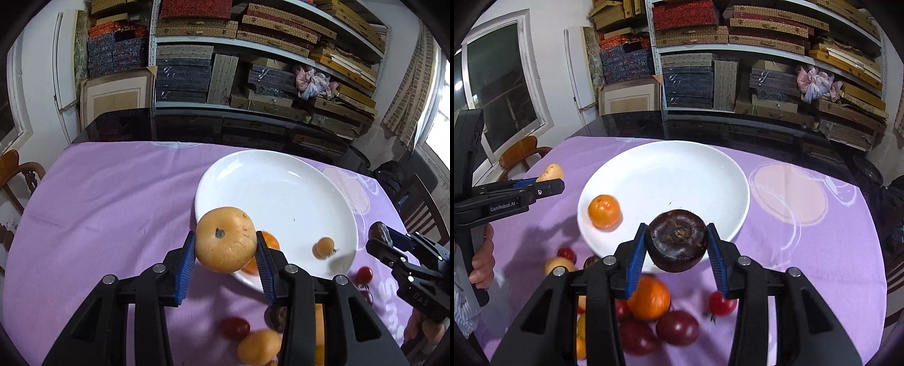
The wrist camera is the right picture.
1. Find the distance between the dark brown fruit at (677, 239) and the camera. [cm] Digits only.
10.5
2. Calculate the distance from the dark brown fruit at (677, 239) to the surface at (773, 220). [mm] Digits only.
188
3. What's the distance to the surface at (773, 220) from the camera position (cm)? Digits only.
22.5
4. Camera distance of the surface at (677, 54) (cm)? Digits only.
103.4
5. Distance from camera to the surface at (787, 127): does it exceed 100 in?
No.
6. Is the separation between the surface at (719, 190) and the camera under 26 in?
Yes.
